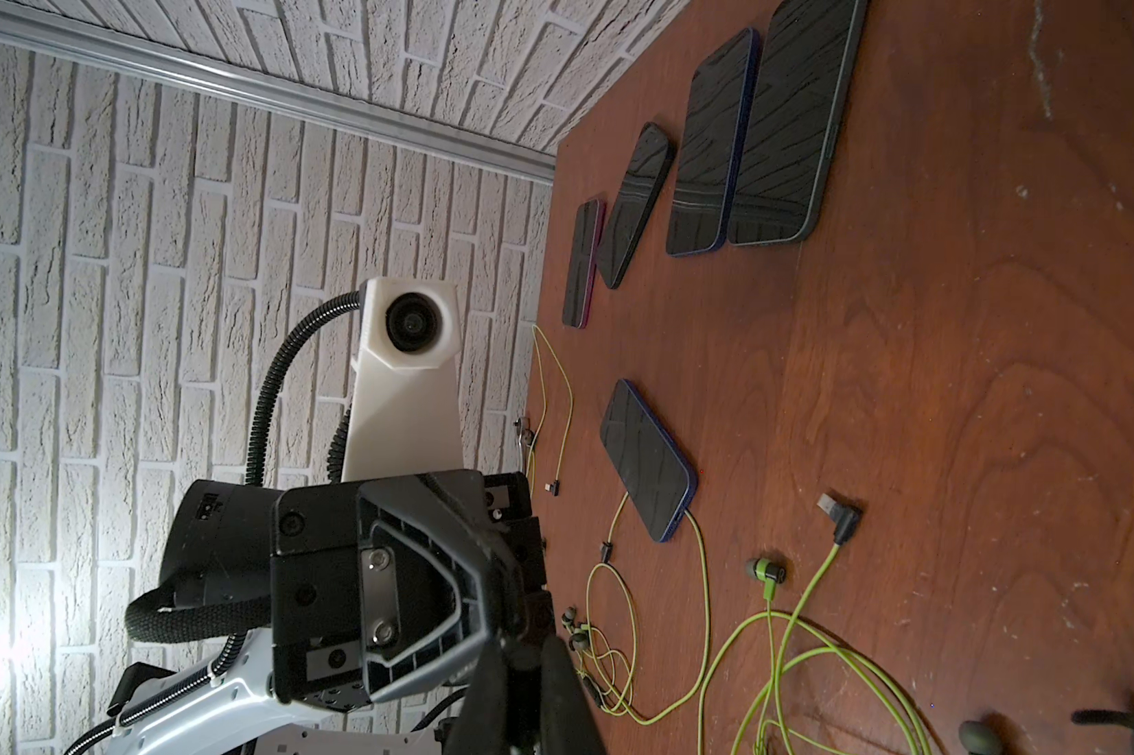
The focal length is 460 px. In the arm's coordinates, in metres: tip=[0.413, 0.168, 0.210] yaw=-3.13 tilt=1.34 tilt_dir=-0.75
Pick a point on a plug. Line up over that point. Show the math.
Plug: at (845, 516)
Going straight down, the gripper lands at: (1101, 627)
Offset right in the picture: about -0.078 m
Offset up in the picture: about 0.037 m
Picture right, in the arm's axes = (cos(yaw), sin(yaw)) = (cos(-3.13), sin(-3.13)) = (-1.000, -0.012)
Picture up, in the arm's axes = (-sin(yaw), cos(yaw)) = (0.012, -1.000)
Move = offset right * picture right + offset up * picture up = -0.078 * (-1.000, -0.012) + 0.037 * (0.012, -1.000) = (0.078, -0.036) m
Target = tip + move = (0.413, 0.168) + (0.078, -0.036) = (0.491, 0.132) m
Length of the move = sqrt(0.078^2 + (-0.036)^2) = 0.086 m
Already lined up (within 0.02 m)? 0.086 >= 0.02, so no
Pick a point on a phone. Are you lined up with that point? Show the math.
Phone: at (813, 38)
Going straight down, the gripper lands at: (1101, 627)
Offset right in the picture: about -0.051 m
Offset up in the picture: about 0.296 m
Picture right, in the arm's axes = (cos(yaw), sin(yaw)) = (cos(-3.13), sin(-3.13)) = (-1.000, -0.012)
Picture up, in the arm's axes = (-sin(yaw), cos(yaw)) = (0.012, -1.000)
Move = offset right * picture right + offset up * picture up = -0.051 * (-1.000, -0.012) + 0.296 * (0.012, -1.000) = (0.055, -0.295) m
Target = tip + move = (0.413, 0.168) + (0.055, -0.295) = (0.468, -0.127) m
Length of the move = sqrt(0.055^2 + (-0.295)^2) = 0.300 m
Lined up (within 0.02 m)? 0.300 >= 0.02, so no
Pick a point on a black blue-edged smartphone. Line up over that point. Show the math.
Black blue-edged smartphone: at (653, 467)
Going straight down, the gripper lands at: (1101, 627)
Offset right in the picture: about -0.245 m
Offset up in the picture: about 0.083 m
Picture right, in the arm's axes = (cos(yaw), sin(yaw)) = (cos(-3.13), sin(-3.13)) = (-1.000, -0.012)
Picture up, in the arm's axes = (-sin(yaw), cos(yaw)) = (0.012, -1.000)
Move = offset right * picture right + offset up * picture up = -0.245 * (-1.000, -0.012) + 0.083 * (0.012, -1.000) = (0.246, -0.080) m
Target = tip + move = (0.413, 0.168) + (0.246, -0.080) = (0.659, 0.088) m
Length of the move = sqrt(0.246^2 + (-0.080)^2) = 0.259 m
Already lined up (within 0.02 m)? 0.259 >= 0.02, so no
